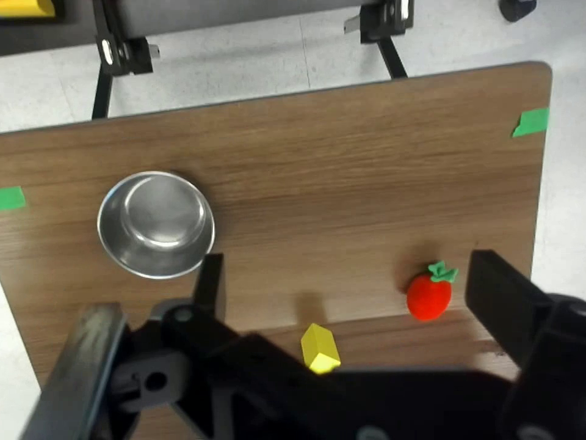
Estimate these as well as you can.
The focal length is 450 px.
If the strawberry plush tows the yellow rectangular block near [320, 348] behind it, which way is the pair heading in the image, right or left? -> right
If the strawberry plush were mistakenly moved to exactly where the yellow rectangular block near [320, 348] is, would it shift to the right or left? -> left
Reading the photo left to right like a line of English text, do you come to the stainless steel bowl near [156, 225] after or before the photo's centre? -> before
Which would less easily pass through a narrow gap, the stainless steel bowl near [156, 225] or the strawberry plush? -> the stainless steel bowl
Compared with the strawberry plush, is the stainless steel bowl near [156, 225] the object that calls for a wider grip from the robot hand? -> yes
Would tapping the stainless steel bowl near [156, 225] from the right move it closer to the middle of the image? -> no
